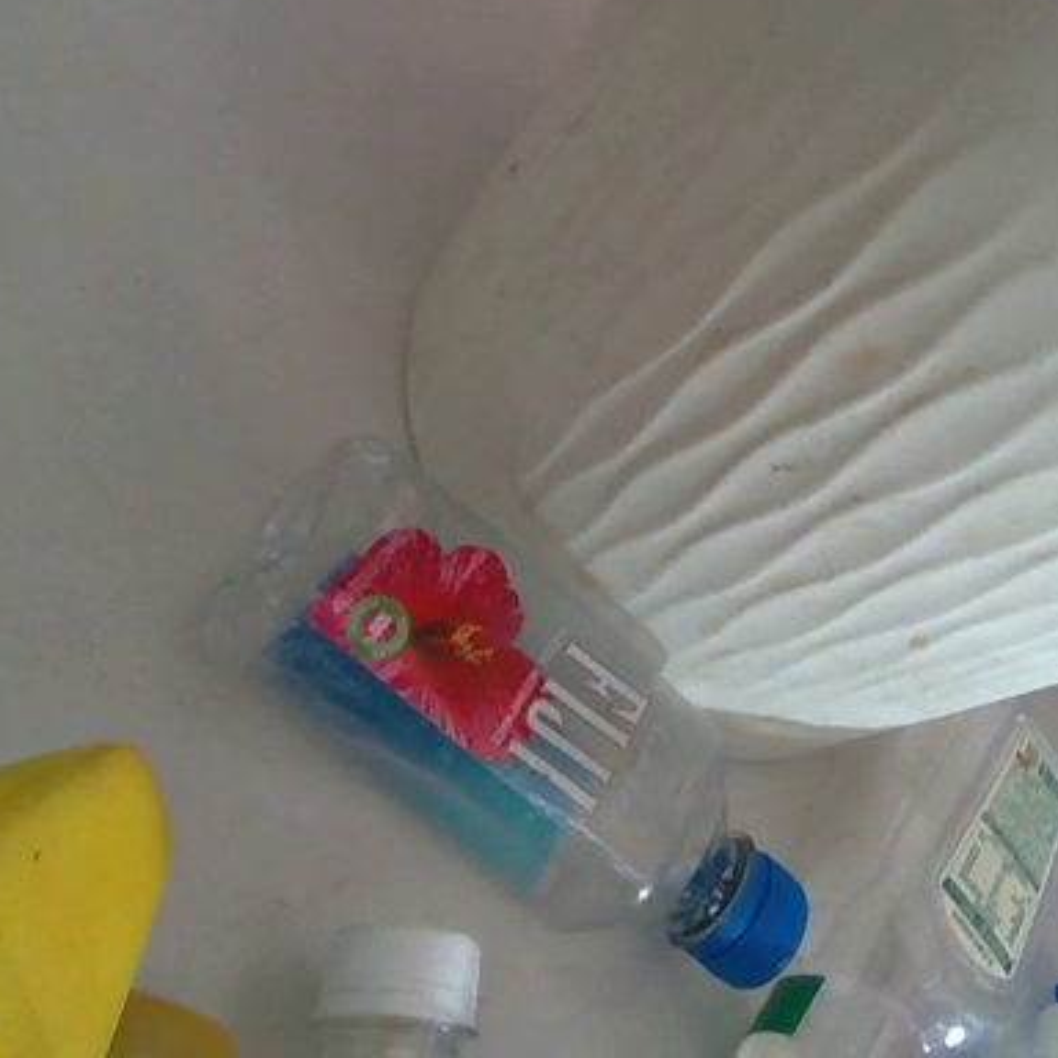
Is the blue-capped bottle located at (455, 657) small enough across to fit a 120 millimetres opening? Yes.
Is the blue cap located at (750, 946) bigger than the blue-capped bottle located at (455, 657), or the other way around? The blue-capped bottle.
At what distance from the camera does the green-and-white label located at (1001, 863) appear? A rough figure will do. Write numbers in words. Two hundred ninety-three millimetres.
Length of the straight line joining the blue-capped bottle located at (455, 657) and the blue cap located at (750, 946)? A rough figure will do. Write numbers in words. One hundred two millimetres.
